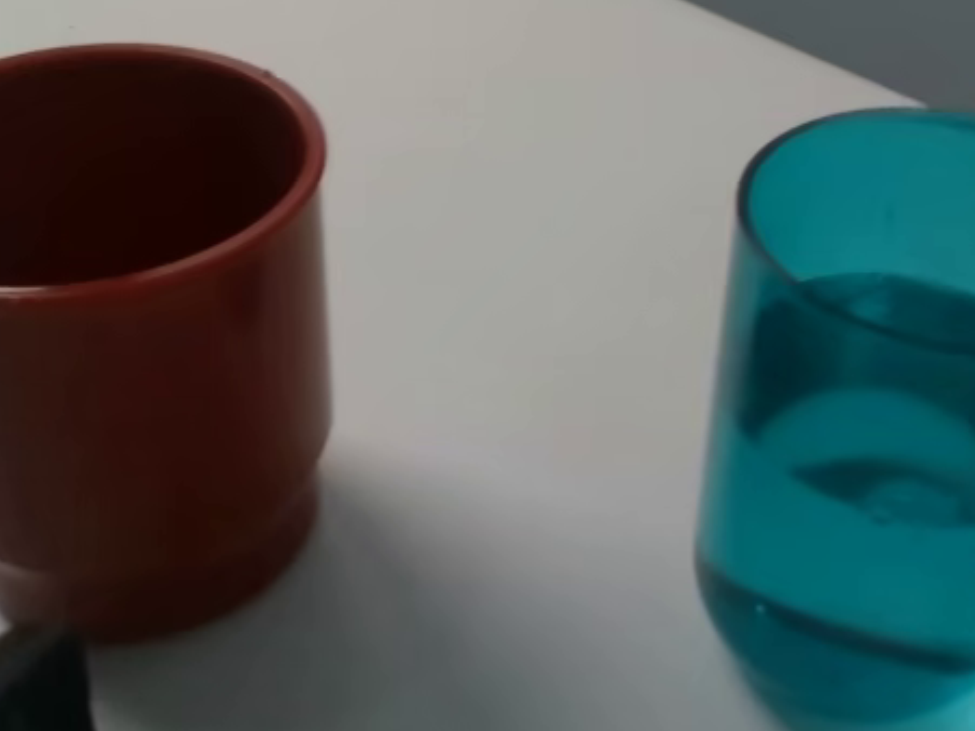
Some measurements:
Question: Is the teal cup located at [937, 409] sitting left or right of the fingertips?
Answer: It's right for the teal cup located at [937, 409].

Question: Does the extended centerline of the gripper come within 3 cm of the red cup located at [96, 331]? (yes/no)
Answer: no

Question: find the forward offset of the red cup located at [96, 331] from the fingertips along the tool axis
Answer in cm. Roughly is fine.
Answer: I'd say 9 cm.

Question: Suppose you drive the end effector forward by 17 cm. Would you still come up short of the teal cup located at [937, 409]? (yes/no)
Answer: no

